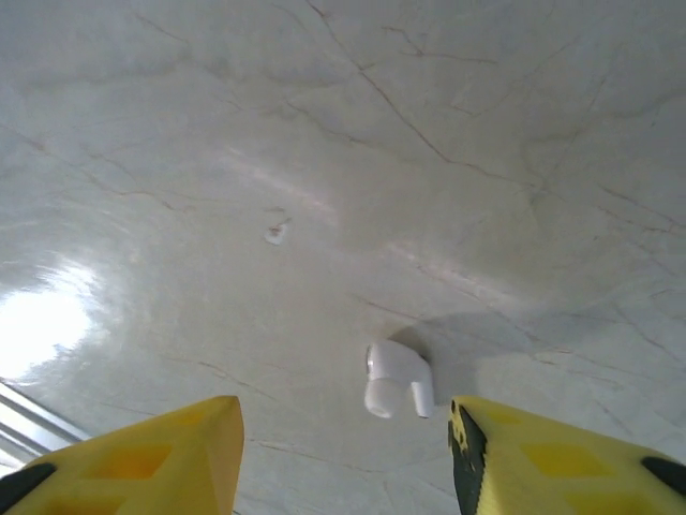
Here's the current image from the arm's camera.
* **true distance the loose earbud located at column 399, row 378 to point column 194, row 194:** 8.5 cm
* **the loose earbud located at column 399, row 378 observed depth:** 12.8 cm
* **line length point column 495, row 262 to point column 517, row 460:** 6.0 cm
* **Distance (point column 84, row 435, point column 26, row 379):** 4.1 cm
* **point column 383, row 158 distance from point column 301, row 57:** 3.2 cm
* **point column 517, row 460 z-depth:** 6.3 cm
